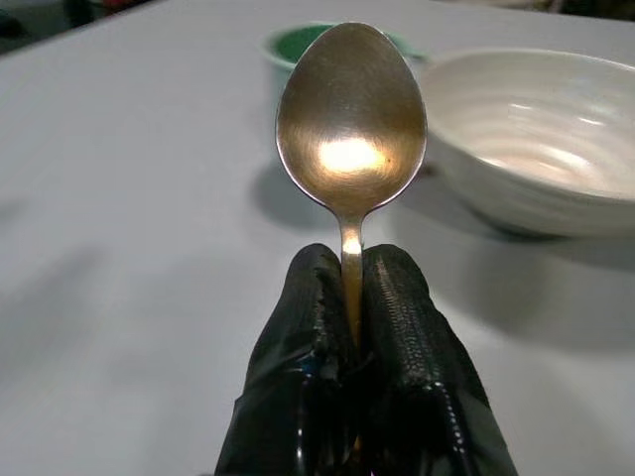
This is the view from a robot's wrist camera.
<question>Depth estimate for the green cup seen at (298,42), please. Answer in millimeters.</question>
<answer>That's 254 mm.</answer>
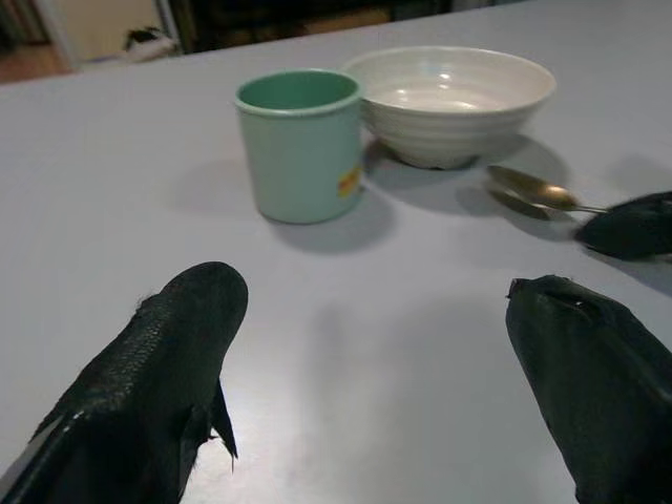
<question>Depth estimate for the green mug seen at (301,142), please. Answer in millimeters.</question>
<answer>That's 265 mm.</answer>
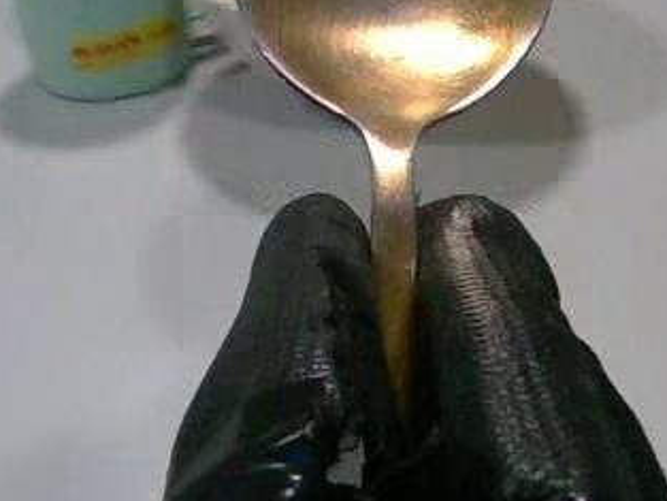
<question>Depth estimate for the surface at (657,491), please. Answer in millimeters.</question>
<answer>That's 64 mm.</answer>
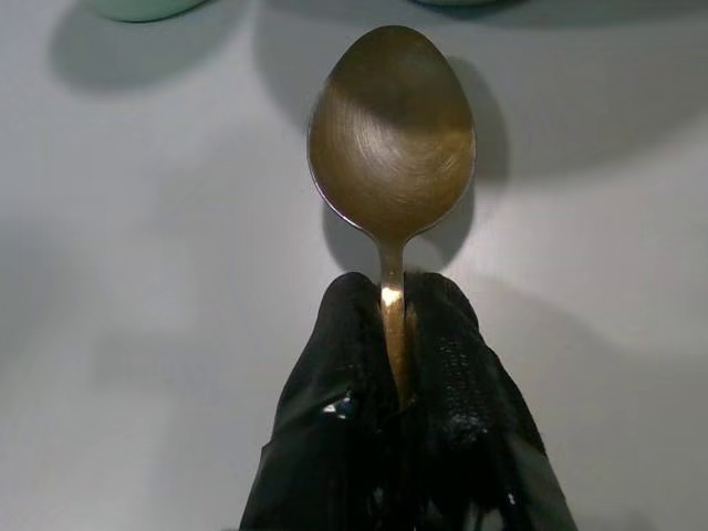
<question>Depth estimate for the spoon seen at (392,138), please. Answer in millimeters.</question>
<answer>That's 114 mm.</answer>
